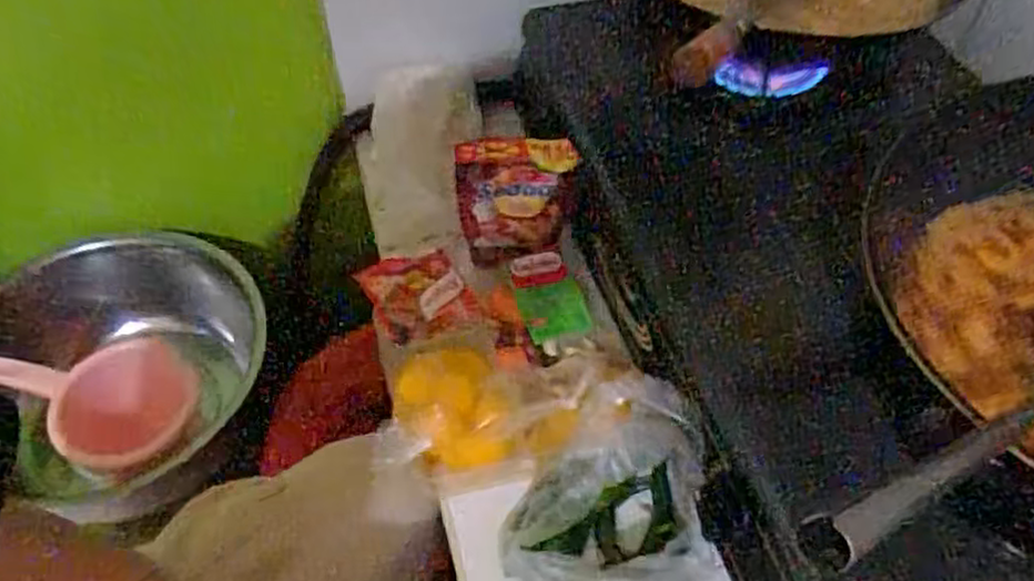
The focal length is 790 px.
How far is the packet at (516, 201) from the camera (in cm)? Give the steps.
Edges: (509, 136), (509, 262)
True span ≈ 11.3 cm
Span in pixels = 262 - 136 = 126 px
Distance from the camera = focal length × true span / span in pixels = 790 × 11.3 / 126 = 70.8 cm
